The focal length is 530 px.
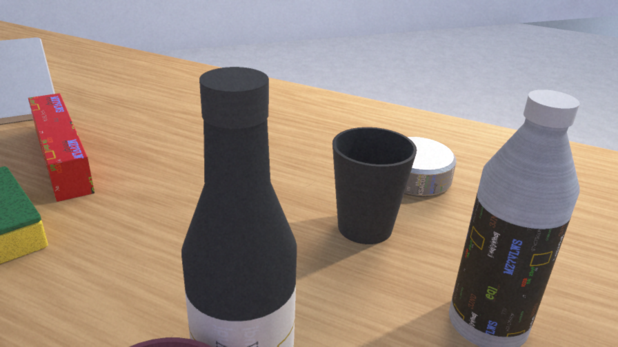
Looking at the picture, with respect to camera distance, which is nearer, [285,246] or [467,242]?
[285,246]

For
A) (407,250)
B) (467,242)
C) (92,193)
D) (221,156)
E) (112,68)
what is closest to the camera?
(221,156)

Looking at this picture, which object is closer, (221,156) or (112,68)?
(221,156)

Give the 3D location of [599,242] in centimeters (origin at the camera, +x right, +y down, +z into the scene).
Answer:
(28.7, 6.8, 52.5)

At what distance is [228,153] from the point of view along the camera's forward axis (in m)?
0.23

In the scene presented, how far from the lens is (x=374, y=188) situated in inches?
18.31

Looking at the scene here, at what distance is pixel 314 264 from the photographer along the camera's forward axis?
48.0 centimetres

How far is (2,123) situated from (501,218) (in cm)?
63.5

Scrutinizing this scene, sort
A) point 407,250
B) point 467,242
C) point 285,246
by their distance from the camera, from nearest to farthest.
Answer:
1. point 285,246
2. point 467,242
3. point 407,250

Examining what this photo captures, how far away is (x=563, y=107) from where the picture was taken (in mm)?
320

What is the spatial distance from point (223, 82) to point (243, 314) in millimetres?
114

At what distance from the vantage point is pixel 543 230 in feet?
1.13

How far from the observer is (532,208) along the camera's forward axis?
1.106 ft

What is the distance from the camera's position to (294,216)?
1.779 ft

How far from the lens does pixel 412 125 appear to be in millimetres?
742

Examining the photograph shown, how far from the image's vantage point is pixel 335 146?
1.567 feet

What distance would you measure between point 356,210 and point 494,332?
6.16 inches

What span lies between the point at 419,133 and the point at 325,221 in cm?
24.8

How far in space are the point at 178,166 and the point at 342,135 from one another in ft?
0.72

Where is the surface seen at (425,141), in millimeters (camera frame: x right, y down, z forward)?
(136, -38, 623)

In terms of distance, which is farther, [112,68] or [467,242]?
[112,68]

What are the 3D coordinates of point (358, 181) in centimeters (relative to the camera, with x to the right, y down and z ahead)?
(4.3, 0.7, 46.5)

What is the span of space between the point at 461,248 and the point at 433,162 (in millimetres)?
111
